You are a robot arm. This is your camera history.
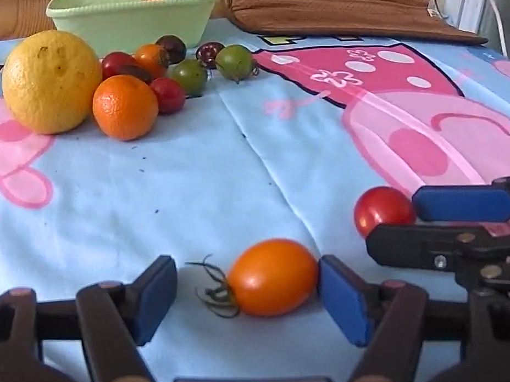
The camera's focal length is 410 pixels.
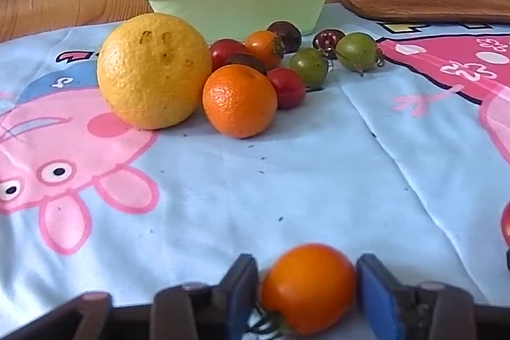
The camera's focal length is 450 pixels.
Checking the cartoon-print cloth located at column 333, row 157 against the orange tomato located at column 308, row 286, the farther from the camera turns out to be the cartoon-print cloth.
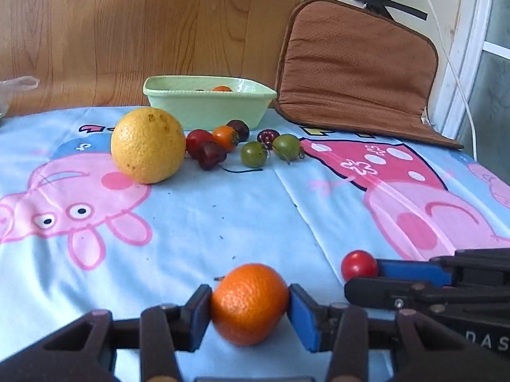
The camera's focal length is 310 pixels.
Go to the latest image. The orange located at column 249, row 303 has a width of 3.9 centimeters.
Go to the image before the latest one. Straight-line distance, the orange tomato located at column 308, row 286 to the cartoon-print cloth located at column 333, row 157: 10.5 centimeters.
